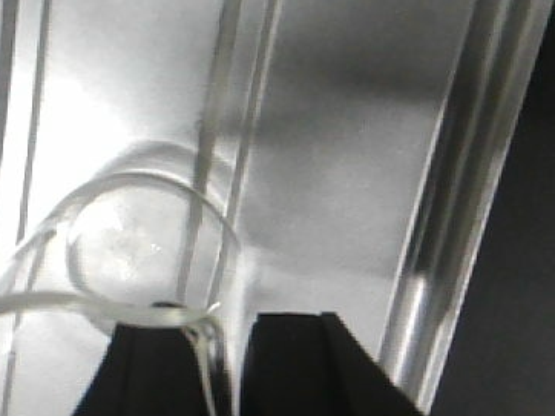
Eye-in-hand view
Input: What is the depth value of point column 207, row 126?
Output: 5.9 inches
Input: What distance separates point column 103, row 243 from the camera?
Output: 6.3 inches
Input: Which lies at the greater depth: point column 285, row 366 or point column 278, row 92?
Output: point column 278, row 92
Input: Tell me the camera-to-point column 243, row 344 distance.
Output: 6.8 inches
